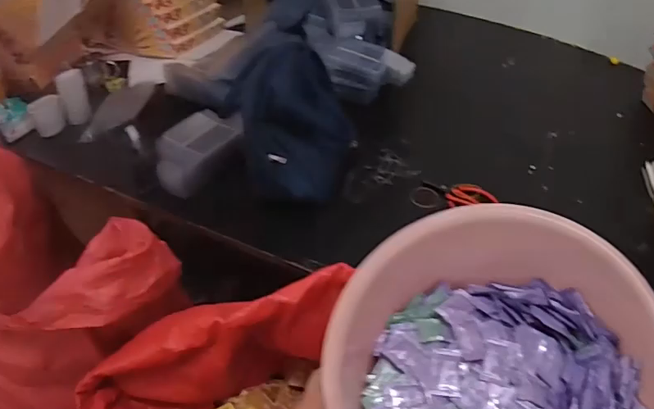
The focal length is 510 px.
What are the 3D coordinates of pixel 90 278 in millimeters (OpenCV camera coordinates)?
(-308, 85, 599)

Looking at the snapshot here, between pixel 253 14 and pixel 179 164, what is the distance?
18.41 inches

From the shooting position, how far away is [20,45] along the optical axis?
40.85 inches

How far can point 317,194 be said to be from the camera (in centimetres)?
72.9

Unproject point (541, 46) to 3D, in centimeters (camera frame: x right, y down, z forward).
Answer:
(60.2, -47.8, 131.3)

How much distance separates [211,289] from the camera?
1415mm

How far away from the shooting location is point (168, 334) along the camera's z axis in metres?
0.616

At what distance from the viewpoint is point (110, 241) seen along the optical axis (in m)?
0.648

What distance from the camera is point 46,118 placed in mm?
985

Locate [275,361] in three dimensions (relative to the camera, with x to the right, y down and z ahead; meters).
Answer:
(-0.082, 0.246, 0.766)

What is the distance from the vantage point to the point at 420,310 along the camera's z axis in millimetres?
549

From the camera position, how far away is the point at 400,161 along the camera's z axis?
2.742 feet

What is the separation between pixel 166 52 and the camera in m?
1.191
